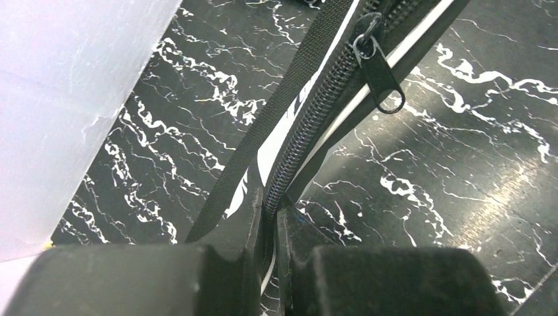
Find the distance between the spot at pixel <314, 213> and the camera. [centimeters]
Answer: The spot at pixel <314, 213> sits about 41.9 cm away.
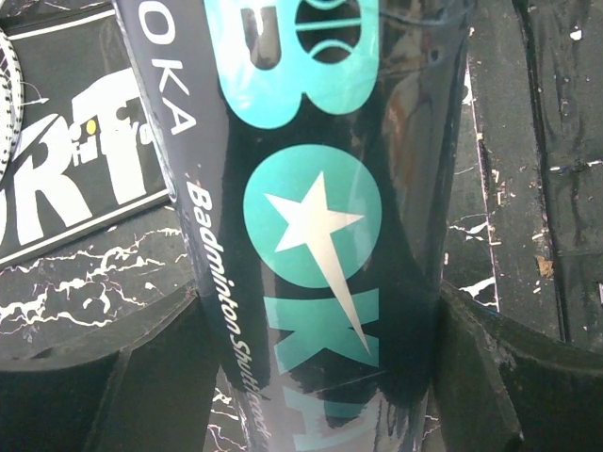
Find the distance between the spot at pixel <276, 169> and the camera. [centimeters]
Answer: The spot at pixel <276, 169> sits about 7.1 cm away.
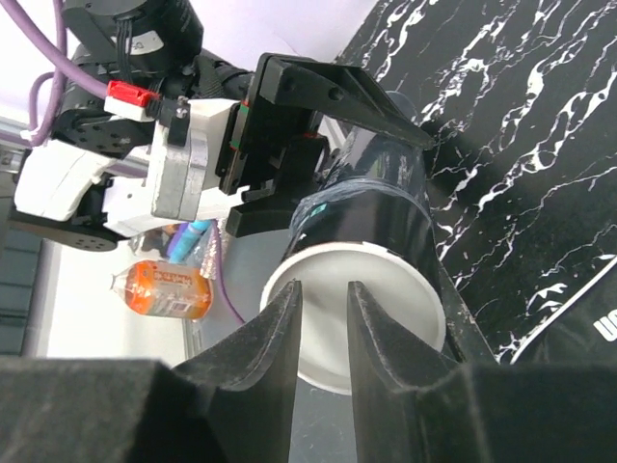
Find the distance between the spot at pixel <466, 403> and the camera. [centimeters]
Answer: The spot at pixel <466, 403> sits about 3.8 cm away.
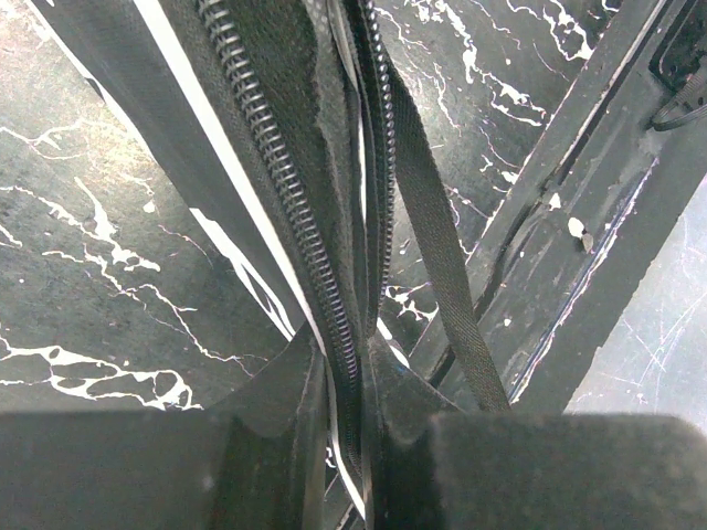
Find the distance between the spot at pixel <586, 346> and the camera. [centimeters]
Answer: The spot at pixel <586, 346> sits about 39.2 cm away.
